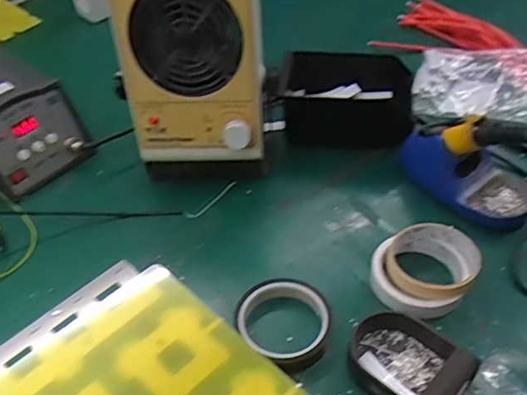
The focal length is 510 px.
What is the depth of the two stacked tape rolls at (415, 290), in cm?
50.5
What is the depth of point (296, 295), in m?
0.475
